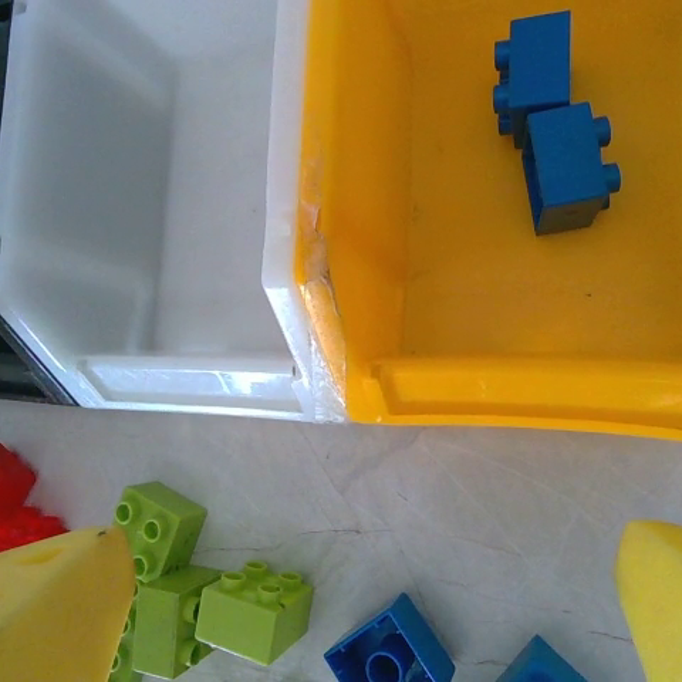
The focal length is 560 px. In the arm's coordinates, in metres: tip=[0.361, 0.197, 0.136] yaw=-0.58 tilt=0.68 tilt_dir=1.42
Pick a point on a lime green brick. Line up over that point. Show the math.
Lime green brick: at (253, 611)
Where the gripper would land: (476, 484)
Error right in the picture ≈ -0.077 m
Error up in the picture ≈ -0.043 m
Picture right, in the arm's axes = (cos(yaw), sin(yaw)) = (cos(-0.58), sin(-0.58)) = (0.836, -0.548)
Picture up, in the arm's axes = (-sin(yaw), cos(yaw)) = (0.548, 0.836)
Move = error right * picture right + error up * picture up = -0.077 * (0.836, -0.548) + (-0.043) * (0.548, 0.836) = (-0.088, 0.006) m
New position = tip + move = (0.361, 0.197) + (-0.088, 0.006) = (0.273, 0.203) m
Distance to move = sqrt((-0.088)^2 + 0.006^2) = 0.088 m
Lined up before moving (within 0.02 m)? 0.088 >= 0.02, so no
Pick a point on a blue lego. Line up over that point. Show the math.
Blue lego: at (395, 647)
Where the gripper would land: (476, 484)
Error right in the picture ≈ -0.028 m
Error up in the picture ≈ -0.054 m
Picture right, in the arm's axes = (cos(yaw), sin(yaw)) = (cos(-0.58), sin(-0.58)) = (0.836, -0.548)
Picture up, in the arm's axes = (-sin(yaw), cos(yaw)) = (0.548, 0.836)
Move = error right * picture right + error up * picture up = -0.028 * (0.836, -0.548) + (-0.054) * (0.548, 0.836) = (-0.053, -0.030) m
New position = tip + move = (0.361, 0.197) + (-0.053, -0.030) = (0.308, 0.167) m
Distance to move = sqrt((-0.053)^2 + (-0.030)^2) = 0.061 m
Lined up before moving (within 0.02 m)? 0.061 >= 0.02, so no
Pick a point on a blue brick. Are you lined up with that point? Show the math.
Blue brick: at (570, 178)
Where the gripper would land: (476, 484)
Error right in the picture ≈ 0.038 m
Error up in the picture ≈ 0.097 m
Picture right, in the arm's axes = (cos(yaw), sin(yaw)) = (cos(-0.58), sin(-0.58)) = (0.836, -0.548)
Picture up, in the arm's axes = (-sin(yaw), cos(yaw)) = (0.548, 0.836)
Move = error right * picture right + error up * picture up = 0.038 * (0.836, -0.548) + 0.097 * (0.548, 0.836) = (0.085, 0.060) m
New position = tip + move = (0.361, 0.197) + (0.085, 0.060) = (0.446, 0.257) m
Distance to move = sqrt(0.085^2 + 0.060^2) = 0.104 m
Lined up (within 0.02 m)? 0.104 >= 0.02, so no
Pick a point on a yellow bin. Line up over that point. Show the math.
Yellow bin: at (658, 320)
Where the gripper would land: (476, 484)
Error right in the picture ≈ 0.064 m
Error up in the picture ≈ 0.056 m
Picture right, in the arm's axes = (cos(yaw), sin(yaw)) = (cos(-0.58), sin(-0.58)) = (0.836, -0.548)
Picture up, in the arm's axes = (-sin(yaw), cos(yaw)) = (0.548, 0.836)
Move = error right * picture right + error up * picture up = 0.064 * (0.836, -0.548) + 0.056 * (0.548, 0.836) = (0.084, 0.012) m
New position = tip + move = (0.361, 0.197) + (0.084, 0.012) = (0.445, 0.209) m
Distance to move = sqrt(0.084^2 + 0.012^2) = 0.085 m
Lined up before moving (within 0.02 m)? 0.085 >= 0.02, so no
